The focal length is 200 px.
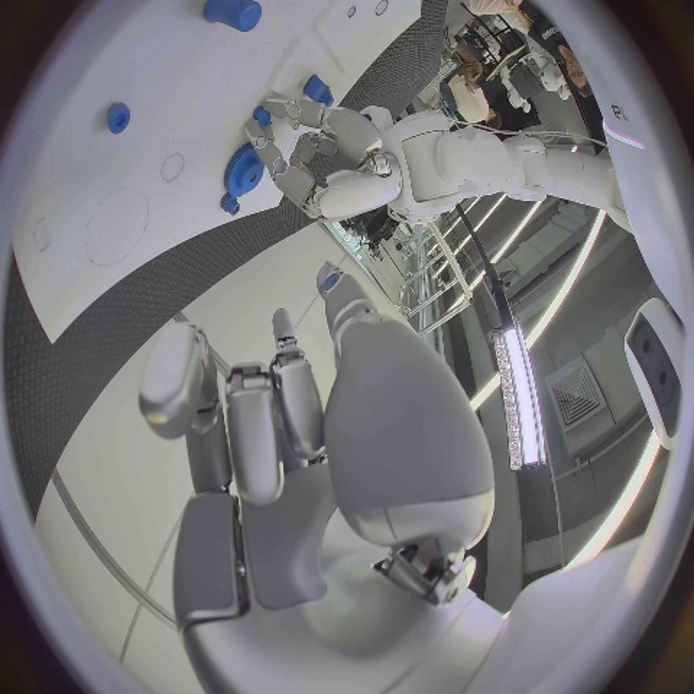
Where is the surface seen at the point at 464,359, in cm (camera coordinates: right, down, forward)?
(166.9, 14.5, 230.4)

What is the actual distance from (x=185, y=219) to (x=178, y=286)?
0.352 feet

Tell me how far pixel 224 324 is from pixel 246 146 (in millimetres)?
975

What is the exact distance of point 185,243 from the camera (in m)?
0.191

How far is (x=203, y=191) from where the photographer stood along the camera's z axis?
0.159 m

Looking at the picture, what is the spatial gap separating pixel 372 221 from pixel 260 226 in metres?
1.568

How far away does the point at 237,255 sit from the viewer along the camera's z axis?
0.352 m

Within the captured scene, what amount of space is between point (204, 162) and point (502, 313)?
795mm

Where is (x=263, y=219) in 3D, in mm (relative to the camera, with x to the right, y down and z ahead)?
(-155, -205, 345)

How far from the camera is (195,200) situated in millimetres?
158

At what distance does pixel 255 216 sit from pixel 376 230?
62.55 inches

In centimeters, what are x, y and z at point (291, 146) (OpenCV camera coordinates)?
(-7.3, -23.7, 22.7)

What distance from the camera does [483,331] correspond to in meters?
2.205

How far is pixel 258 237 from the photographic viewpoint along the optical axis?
0.382 metres

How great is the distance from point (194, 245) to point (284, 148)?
16.8cm

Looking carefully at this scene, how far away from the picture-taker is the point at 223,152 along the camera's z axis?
0.473ft

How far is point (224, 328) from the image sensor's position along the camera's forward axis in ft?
3.209

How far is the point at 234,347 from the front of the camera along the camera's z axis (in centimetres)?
100.6
